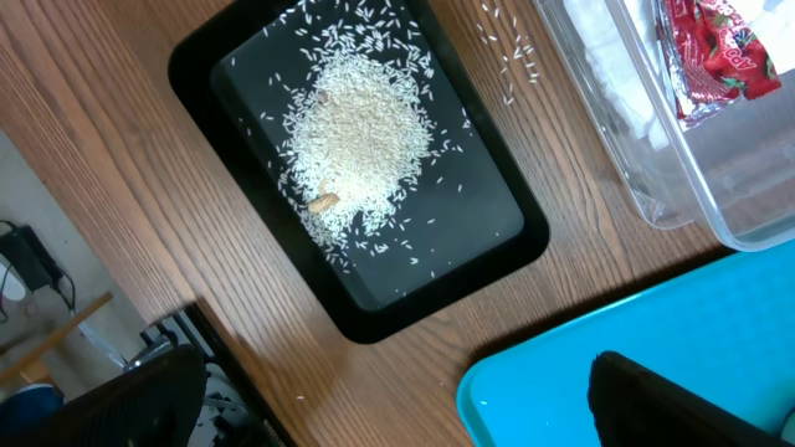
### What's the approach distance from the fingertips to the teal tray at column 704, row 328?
Roughly 20.5 centimeters

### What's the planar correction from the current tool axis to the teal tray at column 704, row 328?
26.9 centimeters to the right and 16.4 centimeters down

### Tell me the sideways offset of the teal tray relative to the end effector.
26.9 centimeters to the right

